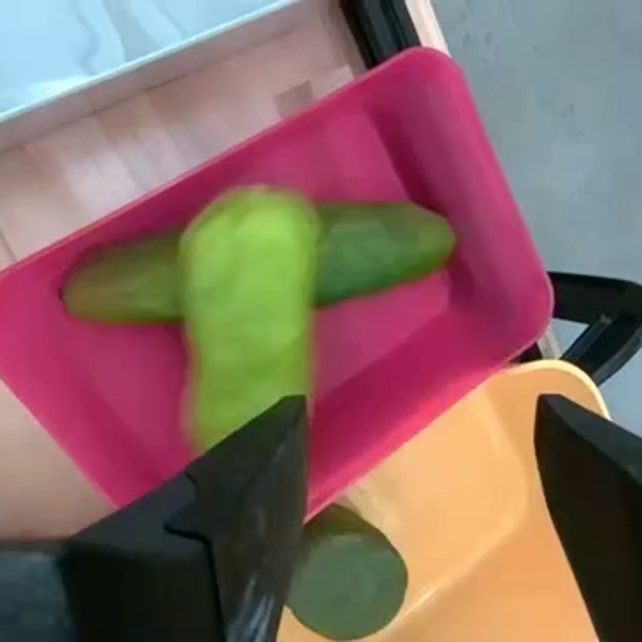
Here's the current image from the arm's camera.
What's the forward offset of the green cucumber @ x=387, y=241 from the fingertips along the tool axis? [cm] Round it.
About 14 cm along the axis.
